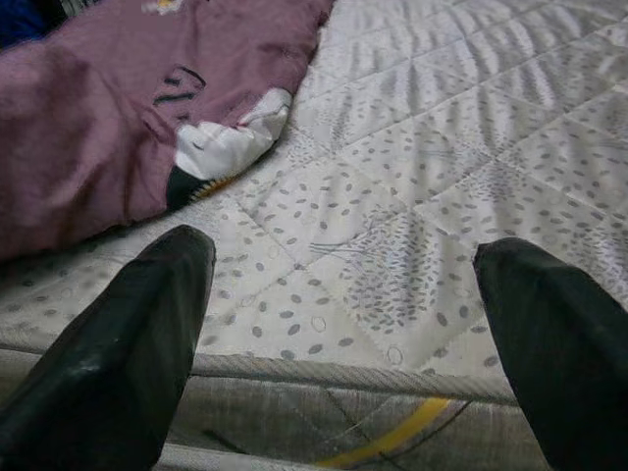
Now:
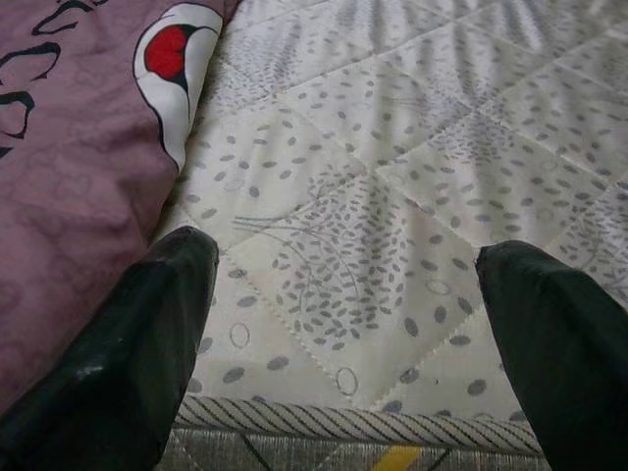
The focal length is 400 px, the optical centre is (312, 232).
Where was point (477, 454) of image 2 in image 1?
[490, 405]
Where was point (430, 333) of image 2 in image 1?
[456, 324]
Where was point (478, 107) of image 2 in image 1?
[497, 156]
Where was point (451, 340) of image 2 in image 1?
[472, 329]
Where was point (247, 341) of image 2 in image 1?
[324, 327]
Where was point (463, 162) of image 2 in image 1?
[483, 200]
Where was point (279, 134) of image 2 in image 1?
[339, 182]
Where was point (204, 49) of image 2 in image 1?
[282, 121]
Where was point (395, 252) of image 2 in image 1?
[429, 268]
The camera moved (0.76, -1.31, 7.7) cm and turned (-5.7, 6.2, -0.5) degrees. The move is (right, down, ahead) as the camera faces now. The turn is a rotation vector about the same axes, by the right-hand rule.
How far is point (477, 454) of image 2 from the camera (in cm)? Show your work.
Match in image 1: (490, 405)
Lens distortion: small
Without the rotation = (490, 405) rotated by (5.7, -6.2, 0.5) degrees = (434, 355)
Shift in y = 355 - 454 = -99 px
Pixels from centre = 355 - 232 = 123 px
Depth = (focal length * move down - pixels from centre * move ahead) / shift = (400 * (-1.31) - 123 * 7.7) / (-99) = (-524 - 947.1) / (-99) = -1471.1 / (-99) = 14.9 cm
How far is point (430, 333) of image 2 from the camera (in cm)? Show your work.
Match in image 1: (456, 324)
Lens distortion: small
Without the rotation = (456, 324) rotated by (5.7, -6.2, 0.5) degrees = (406, 282)
Shift in y = 282 - 333 = -51 px
Pixels from centre = 282 - 232 = 50 px
Depth = (focal length * move down - pixels from centre * move ahead) / shift = (400 * (-1.31) - 50 * 7.7) / (-51) = (-524 - 385) / (-51) = -909 / (-51) = 17.8 cm
